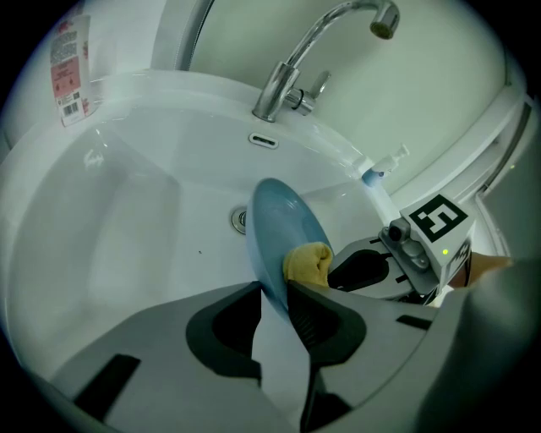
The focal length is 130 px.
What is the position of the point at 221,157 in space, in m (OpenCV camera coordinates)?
(-0.091, -0.108, 0.207)

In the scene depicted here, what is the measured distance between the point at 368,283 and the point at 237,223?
0.737 ft

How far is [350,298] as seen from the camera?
0.062 meters

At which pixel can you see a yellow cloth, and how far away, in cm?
(308, 262), 12.6 cm

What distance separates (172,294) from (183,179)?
200 mm

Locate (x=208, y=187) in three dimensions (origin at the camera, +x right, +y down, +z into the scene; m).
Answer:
(-0.130, -0.062, 0.239)

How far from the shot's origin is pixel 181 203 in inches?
7.90

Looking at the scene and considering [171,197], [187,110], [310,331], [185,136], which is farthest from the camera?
[171,197]

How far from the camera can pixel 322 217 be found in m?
0.356

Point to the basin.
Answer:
(127,220)

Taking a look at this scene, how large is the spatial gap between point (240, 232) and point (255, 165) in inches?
5.29

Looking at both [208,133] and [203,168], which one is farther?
[203,168]

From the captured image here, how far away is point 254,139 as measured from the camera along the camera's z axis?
0.198 metres

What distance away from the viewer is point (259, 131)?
0.626 feet

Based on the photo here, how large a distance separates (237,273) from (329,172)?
304 mm

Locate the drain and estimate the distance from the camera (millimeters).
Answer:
(241, 221), 247 millimeters

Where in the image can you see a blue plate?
[282, 237]

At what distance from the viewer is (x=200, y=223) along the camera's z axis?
0.206 m

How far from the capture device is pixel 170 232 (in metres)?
0.173

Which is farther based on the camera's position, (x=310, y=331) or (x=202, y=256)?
(x=202, y=256)

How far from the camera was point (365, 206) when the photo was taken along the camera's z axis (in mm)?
314

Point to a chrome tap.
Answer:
(291, 80)
